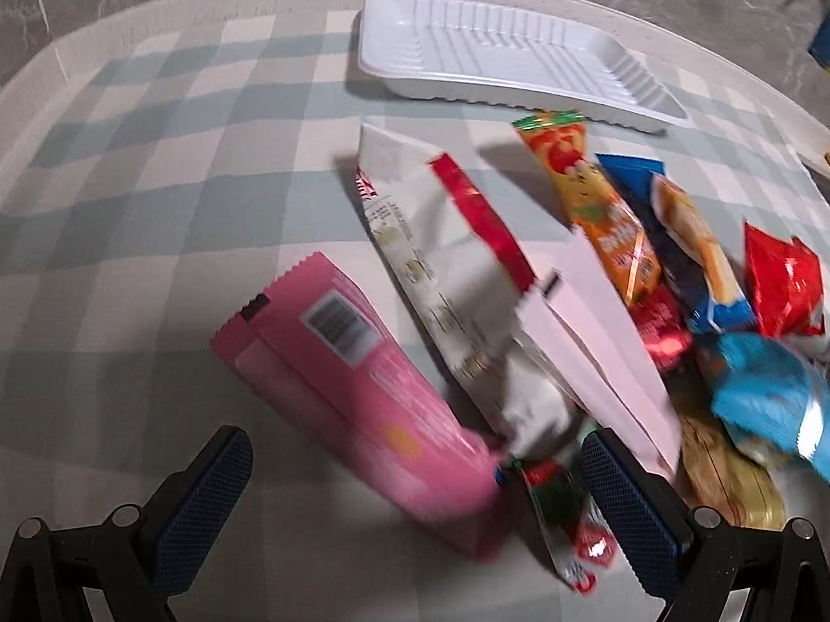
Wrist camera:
Taking depth into account, what's the distance between the pink packet at (356,401) and the checked tablecloth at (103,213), in centimeters? Reply in plain English. Answer: I get 20.5 centimeters.
From where this photo was taken, how far away is the checked tablecloth, in centimeters? Reply in plain English. Answer: Somewhere near 18.3 centimeters.
Set the gripper width for the pink packet: how wide is it, in centimeters? Reply in plain English. Answer: roughly 3.7 centimeters
Distance from camera: which is greater, the pink packet or the white tray? Reply in plain English. Answer: The white tray, it's more distant.
